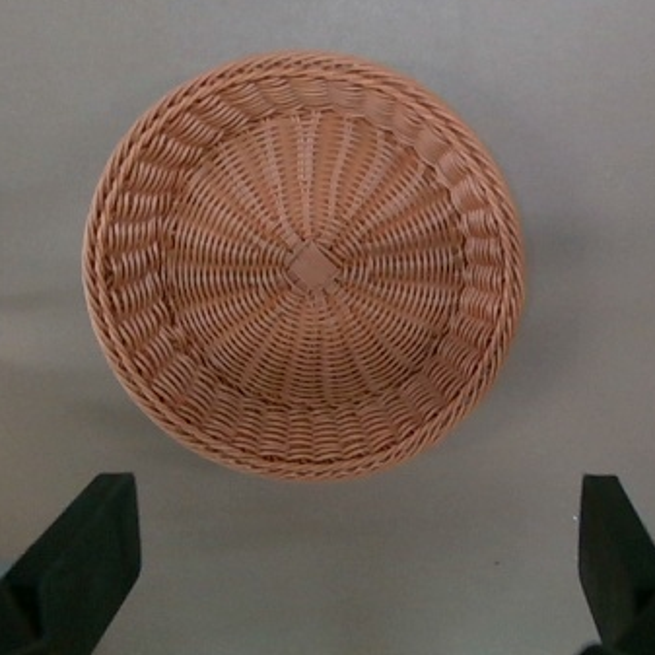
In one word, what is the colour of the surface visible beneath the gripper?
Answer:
Grey
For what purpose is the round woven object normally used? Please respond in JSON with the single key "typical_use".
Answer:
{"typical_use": "holding or serving items such as bread or fruit"}
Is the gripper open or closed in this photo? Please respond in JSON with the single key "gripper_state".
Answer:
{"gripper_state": "open"}
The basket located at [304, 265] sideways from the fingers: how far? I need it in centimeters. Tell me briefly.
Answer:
About 7.0 cm left, I think.
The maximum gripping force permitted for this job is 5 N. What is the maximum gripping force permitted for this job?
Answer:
The maximum permitted gripping force is 5 N.
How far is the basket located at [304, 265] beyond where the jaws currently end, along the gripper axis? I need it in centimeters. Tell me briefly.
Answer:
38.0 cm in the pointing direction.
